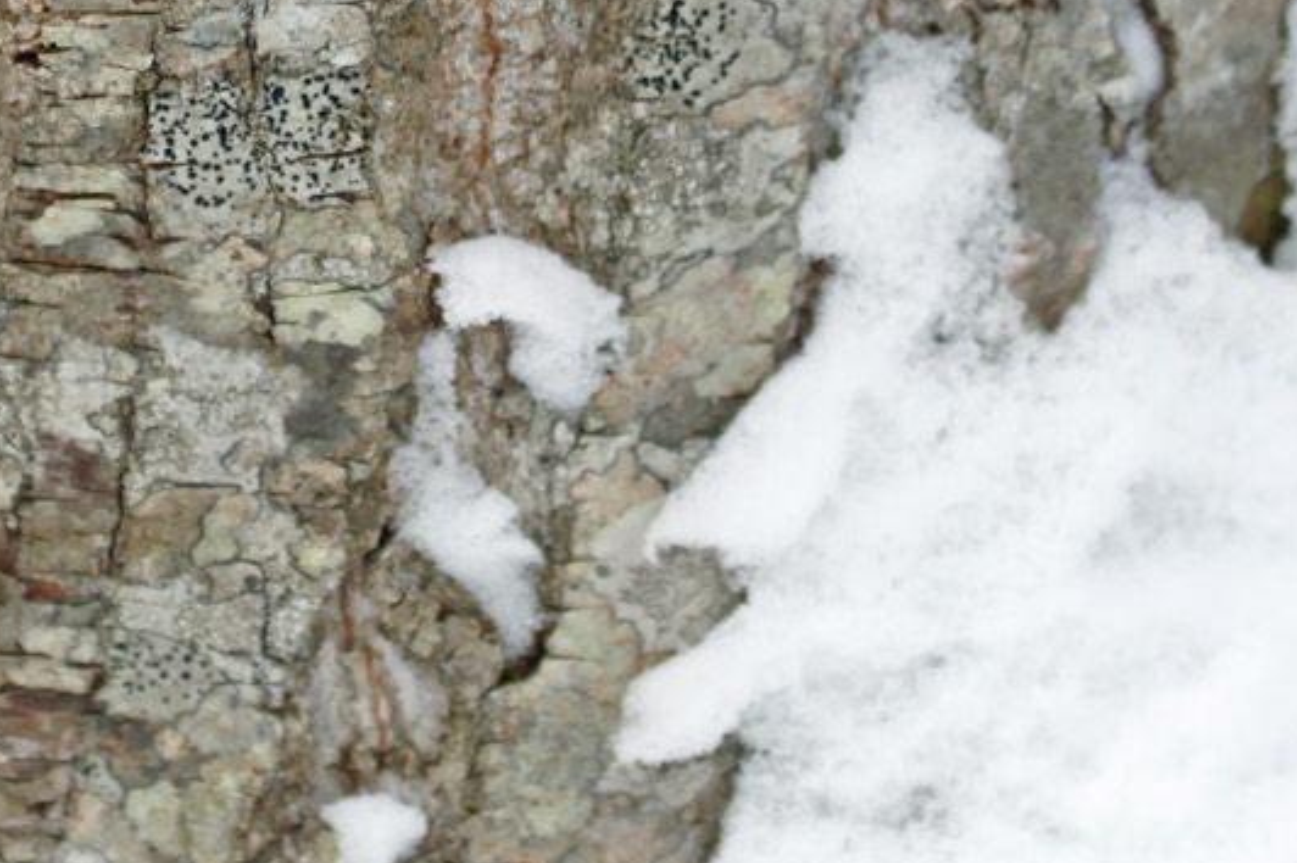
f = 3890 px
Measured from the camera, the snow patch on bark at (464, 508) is 57.3 cm away.
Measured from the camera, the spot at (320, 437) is 56.6 cm away.
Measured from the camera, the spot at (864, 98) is 57.3 cm away.
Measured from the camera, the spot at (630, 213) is 56.5 cm away.
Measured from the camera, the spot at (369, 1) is 54.8 cm away.
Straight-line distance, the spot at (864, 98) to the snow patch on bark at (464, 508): 8.4 cm.
